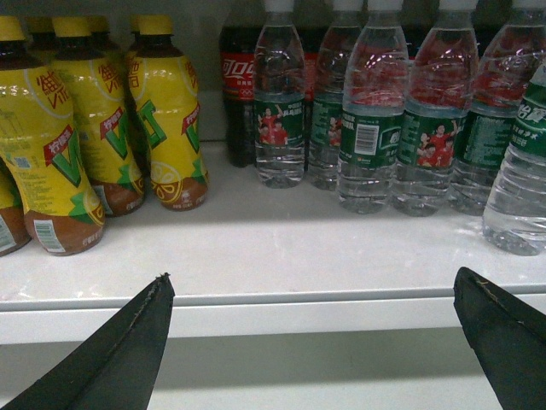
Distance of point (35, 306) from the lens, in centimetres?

28.4 cm.

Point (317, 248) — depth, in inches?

13.6 in.

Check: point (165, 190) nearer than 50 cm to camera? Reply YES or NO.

YES.

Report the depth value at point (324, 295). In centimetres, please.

29.2 cm.

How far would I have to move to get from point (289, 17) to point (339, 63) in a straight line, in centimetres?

7.6 cm.

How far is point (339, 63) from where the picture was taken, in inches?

14.5 in.

